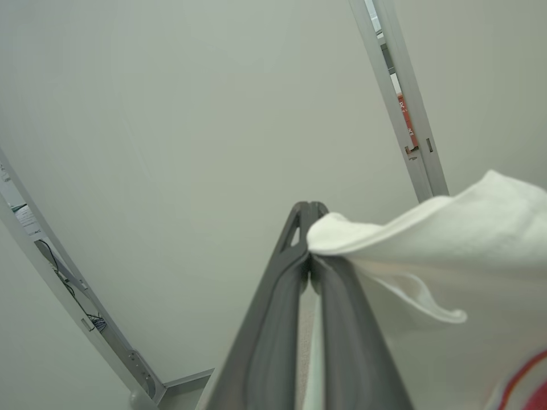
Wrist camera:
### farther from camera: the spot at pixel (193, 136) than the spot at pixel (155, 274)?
nope

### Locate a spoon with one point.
I can't see the spoon here.

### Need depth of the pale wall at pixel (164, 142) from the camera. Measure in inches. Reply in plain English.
That's 28.3 in.

